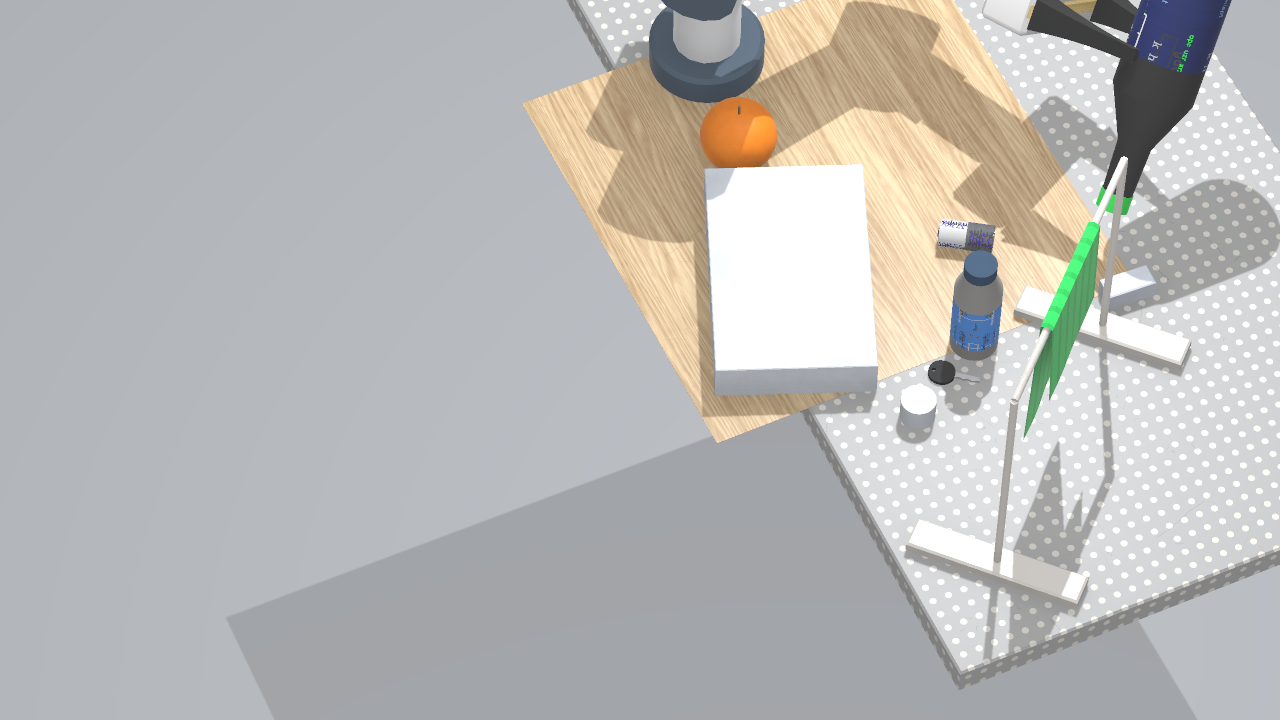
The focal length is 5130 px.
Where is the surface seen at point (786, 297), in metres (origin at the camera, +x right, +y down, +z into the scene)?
(0.132, -0.056, 4.626)

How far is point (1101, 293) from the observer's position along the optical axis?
4670 millimetres

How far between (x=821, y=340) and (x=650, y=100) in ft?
1.123

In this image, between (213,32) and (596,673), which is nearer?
(596,673)

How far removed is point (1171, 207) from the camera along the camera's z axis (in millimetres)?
4736

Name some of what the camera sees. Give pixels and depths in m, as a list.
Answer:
- bottle (1160, 79): 4.563 m
- box (790, 280): 4.637 m

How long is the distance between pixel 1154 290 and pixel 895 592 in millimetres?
1012

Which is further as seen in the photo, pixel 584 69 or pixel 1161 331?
pixel 584 69

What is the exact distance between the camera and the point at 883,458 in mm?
4575

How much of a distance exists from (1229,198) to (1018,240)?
20.3cm

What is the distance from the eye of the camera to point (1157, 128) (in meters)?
4.592

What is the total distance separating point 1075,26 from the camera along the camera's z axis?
458.0 centimetres

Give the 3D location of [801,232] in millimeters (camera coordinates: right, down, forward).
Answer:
(147, -116, 4668)

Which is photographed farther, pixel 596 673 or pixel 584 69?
pixel 584 69

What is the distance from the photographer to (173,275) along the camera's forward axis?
230.58 inches

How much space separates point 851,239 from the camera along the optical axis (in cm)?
466.3

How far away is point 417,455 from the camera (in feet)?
18.751

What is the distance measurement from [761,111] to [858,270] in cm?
18.9
